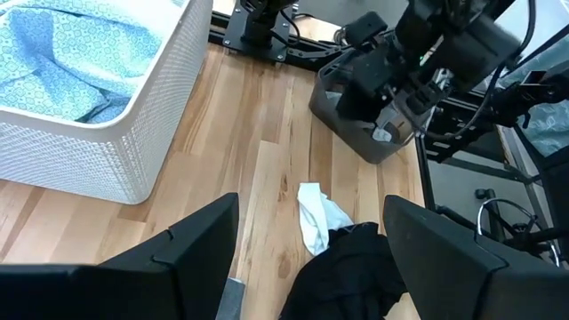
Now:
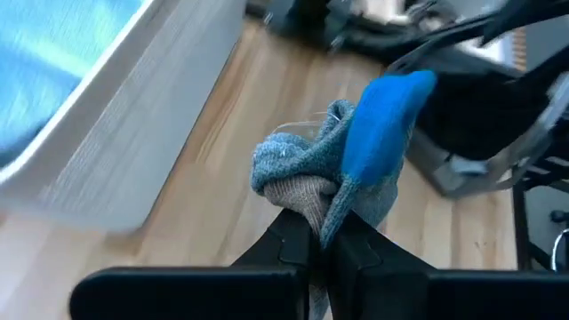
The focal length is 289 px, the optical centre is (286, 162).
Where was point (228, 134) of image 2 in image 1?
[205, 130]
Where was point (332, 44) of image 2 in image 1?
[278, 58]
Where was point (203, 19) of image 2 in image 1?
[187, 44]
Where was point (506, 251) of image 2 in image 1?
[416, 195]
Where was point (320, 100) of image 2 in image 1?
[273, 101]
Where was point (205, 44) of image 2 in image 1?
[187, 61]
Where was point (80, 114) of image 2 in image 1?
[142, 95]
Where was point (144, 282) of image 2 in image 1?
on the gripper
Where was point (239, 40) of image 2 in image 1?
[204, 60]
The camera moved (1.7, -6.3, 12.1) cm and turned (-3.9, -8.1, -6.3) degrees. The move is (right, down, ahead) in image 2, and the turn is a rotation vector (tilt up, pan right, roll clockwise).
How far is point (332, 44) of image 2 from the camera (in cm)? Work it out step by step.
Match in image 1: (278, 58)
Lens distortion: small
Without the rotation = (278, 58) rotated by (3.9, 8.1, 6.3) degrees = (332, 36)
Disparity in y = 36 - 44 = -8 px, too small to triangulate
Depth: about 44.7 cm
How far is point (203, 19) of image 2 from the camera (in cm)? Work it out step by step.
Match in image 1: (187, 44)
Lens distortion: small
Without the rotation = (187, 44) rotated by (3.9, 8.1, 6.3) degrees = (243, 17)
Disparity in x = 243 - 203 = 40 px
Pixels from centre = 243 - 286 = -43 px
Depth = (focal length * move right - pixels from centre * move ahead) / disparity = (289 * 1.7 - (-43) * 12.1) / 40 = (491.3 - (-520.3)) / 40 = 1011.6 / 40 = 25.3 cm
